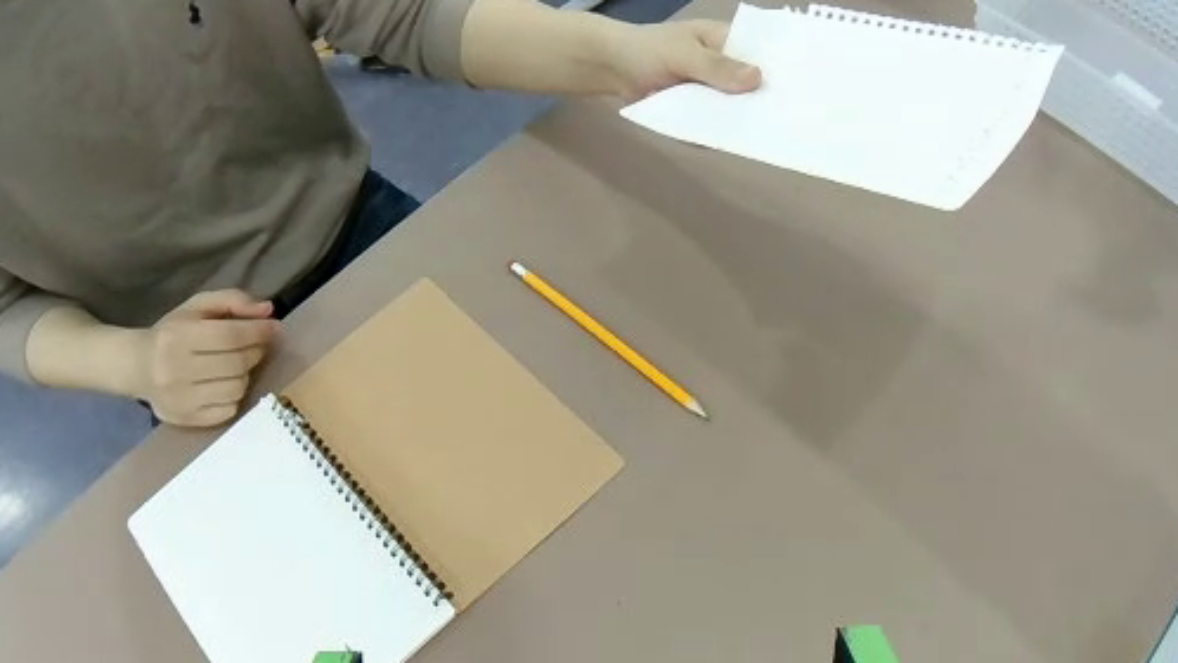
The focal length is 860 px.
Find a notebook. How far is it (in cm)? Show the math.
Pixel: (372, 498)
Edge pixels: (201, 647), (521, 365)
Apparent size = sqrt((521 - 201)^2 + (647 - 365)^2) = 427 px
Physical size: about 28.2 cm
Distance from the camera = focal length * physical size / apparent size = 860 * 28.2 / 427 = 56.8 cm
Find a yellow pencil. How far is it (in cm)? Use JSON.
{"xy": [578, 316], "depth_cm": 57.7}
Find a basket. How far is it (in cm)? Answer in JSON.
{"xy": [1167, 84], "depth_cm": 59.2}
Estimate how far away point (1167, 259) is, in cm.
52.0
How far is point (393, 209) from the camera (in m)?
0.914
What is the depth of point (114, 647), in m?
0.522
